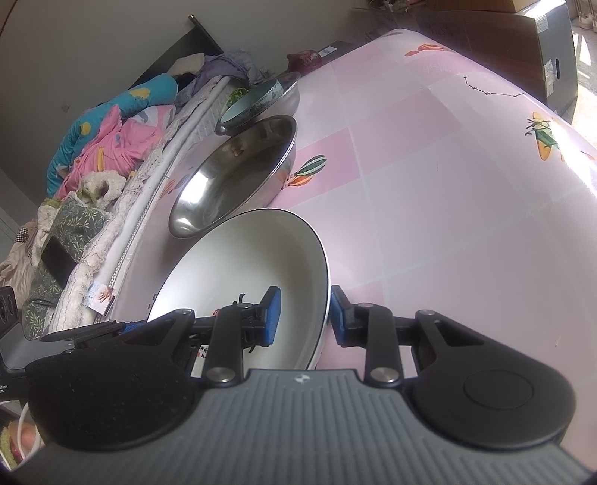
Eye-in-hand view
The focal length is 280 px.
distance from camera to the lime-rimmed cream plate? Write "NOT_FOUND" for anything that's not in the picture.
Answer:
NOT_FOUND
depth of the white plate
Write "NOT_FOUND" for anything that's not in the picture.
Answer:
20.5 cm
